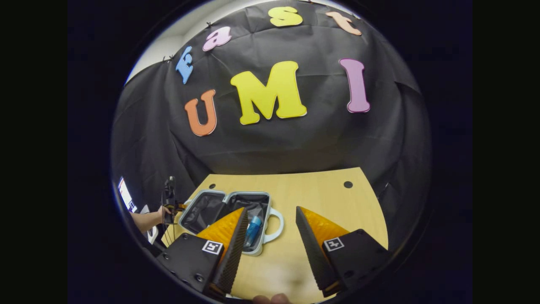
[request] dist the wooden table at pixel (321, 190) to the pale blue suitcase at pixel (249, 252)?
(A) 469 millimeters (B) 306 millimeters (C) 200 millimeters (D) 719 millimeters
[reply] A
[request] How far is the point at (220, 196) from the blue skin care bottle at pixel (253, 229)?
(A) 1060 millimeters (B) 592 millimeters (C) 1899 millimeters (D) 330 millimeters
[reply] D
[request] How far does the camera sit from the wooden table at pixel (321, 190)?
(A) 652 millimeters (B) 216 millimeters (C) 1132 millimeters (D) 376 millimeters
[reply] A
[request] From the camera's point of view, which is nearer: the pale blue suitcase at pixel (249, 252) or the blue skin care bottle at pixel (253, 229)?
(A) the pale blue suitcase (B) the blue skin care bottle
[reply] A
